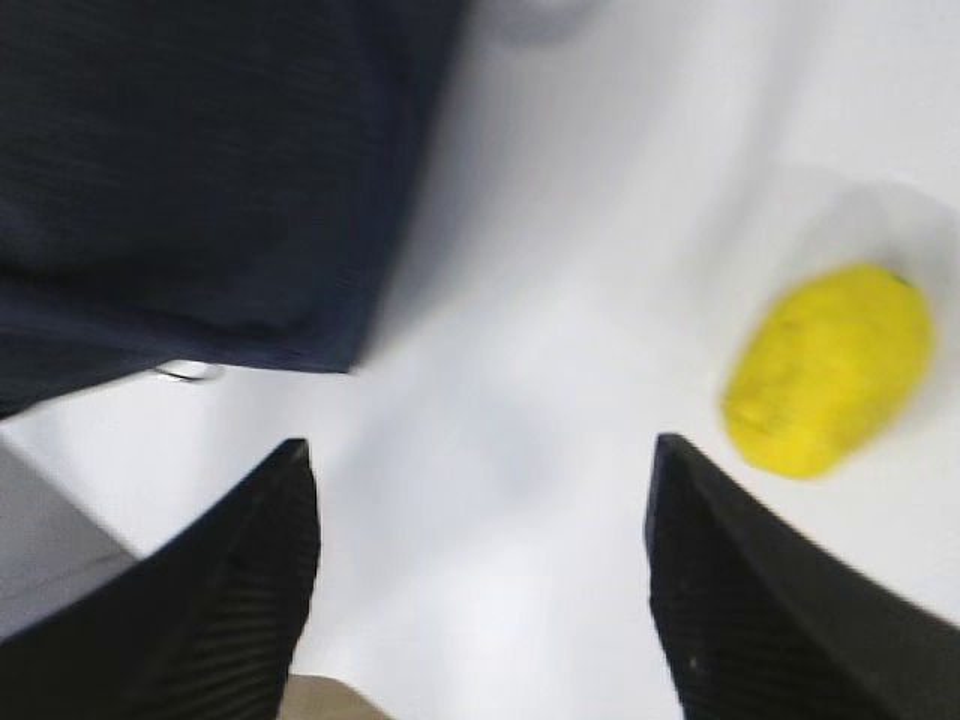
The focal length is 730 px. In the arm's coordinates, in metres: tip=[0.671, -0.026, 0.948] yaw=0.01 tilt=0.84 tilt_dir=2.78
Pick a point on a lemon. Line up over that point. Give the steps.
Lemon: pixel (827, 368)
Going straight down, the gripper lands at: (803, 370)
Gap right in the image ≈ 0.007 m
Gap up in the image ≈ 0.002 m
Image right, in the arm's axes = (cos(yaw), sin(yaw)) = (cos(0.01), sin(0.01)) = (1.000, 0.010)
Image up, in the arm's axes = (-sin(yaw), cos(yaw)) = (-0.010, 1.000)
Move = gap right × image right + gap up × image up = 0.007 × (1.000, 0.010) + 0.002 × (-0.010, 1.000) = (0.007, 0.002) m
Target = tip + move = (0.671, -0.026) + (0.007, 0.002) = (0.678, -0.024) m
Distance to move = √(0.007² + 0.002²) = 0.007 m
Lined up already (within 0.02 m)? 0.007 < 0.02, so yes
